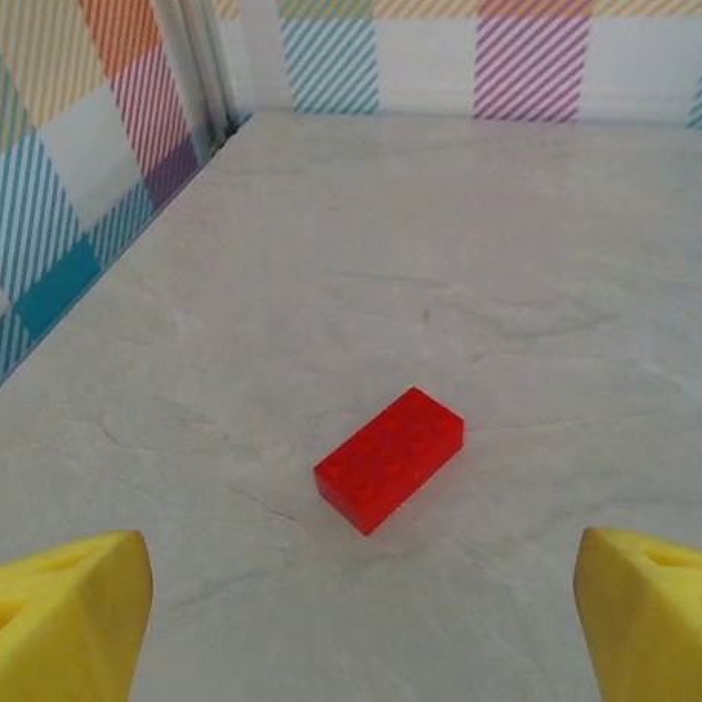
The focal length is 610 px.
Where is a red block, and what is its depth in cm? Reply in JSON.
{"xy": [390, 458], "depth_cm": 25.1}
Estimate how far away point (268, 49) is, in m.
0.550
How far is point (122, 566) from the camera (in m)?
0.085
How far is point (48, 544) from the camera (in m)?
0.263
